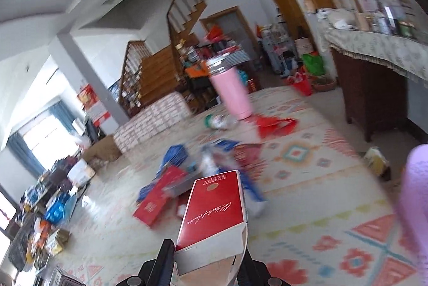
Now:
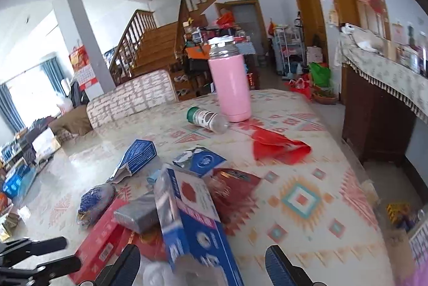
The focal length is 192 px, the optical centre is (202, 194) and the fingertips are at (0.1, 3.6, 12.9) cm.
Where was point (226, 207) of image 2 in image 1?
[246, 166]
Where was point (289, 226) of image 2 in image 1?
[290, 169]
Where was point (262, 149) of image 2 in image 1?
[264, 130]
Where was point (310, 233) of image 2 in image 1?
[306, 170]
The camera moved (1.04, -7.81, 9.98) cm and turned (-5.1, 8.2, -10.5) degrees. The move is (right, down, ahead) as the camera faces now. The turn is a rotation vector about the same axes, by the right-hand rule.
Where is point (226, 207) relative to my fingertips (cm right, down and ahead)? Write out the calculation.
In image 1: (246, 166)
Lens distortion: small
Without the rotation = (246, 166) rotated by (5.1, -8.2, 10.5) degrees = (224, 155)
Disparity in y = 155 − 207 = -52 px
Pixels from centre = 155 − 194 = -39 px
Depth = (focal length × move down − pixels from centre × move ahead) ÷ disparity = (192 × (-7.81) − (-39) × 9.98) ÷ (-52) = (-1499.52 − (-389.22)) ÷ (-52) = -1110.3 ÷ (-52) = 21.4 cm
Right of the camera = (x − centre x) × depth ÷ focal length = (226 − 202) × 21.4 ÷ 192 = 2.7 cm
Down from the camera = (y − centre y) × depth ÷ focal length = (207 − 194) × 21.4 ÷ 192 = 1.4 cm
From the fingertips = (right, down, depth) − fingertips = (2.7, 1.4, 21.4) − (0.1, 3.6, 12.9) = (2.6, -2.2, 8.5) cm
Between the fingers? no
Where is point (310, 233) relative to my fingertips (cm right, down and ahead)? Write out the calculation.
In image 1: (306, 170)
Lens distortion: too large to triangulate
Depth ≈ 18.0 cm
Right of the camera ≈ 11.6 cm
Down from the camera ≈ 4.2 cm
From the fingertips = (right, down, depth) − fingertips = (11.6, 4.2, 18.0) − (0.1, 3.6, 12.9) = (11.5, 0.6, 5.1) cm
Between the fingers? no
